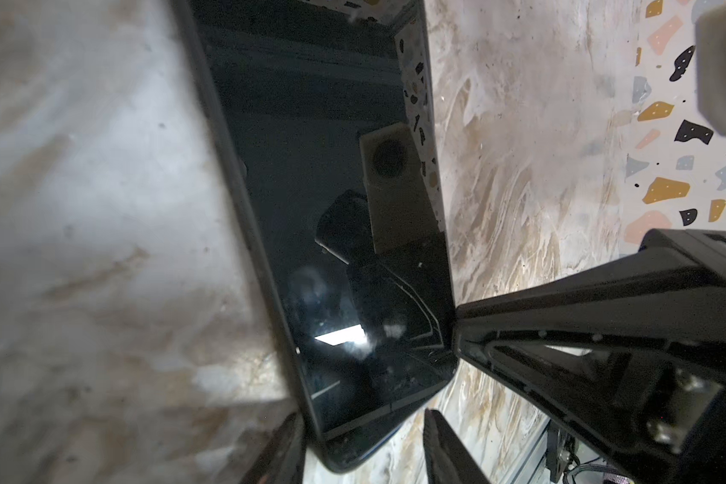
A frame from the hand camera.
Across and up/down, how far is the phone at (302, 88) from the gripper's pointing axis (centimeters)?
left: 1.7 cm, up: 9.3 cm
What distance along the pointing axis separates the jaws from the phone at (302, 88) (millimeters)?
36 mm
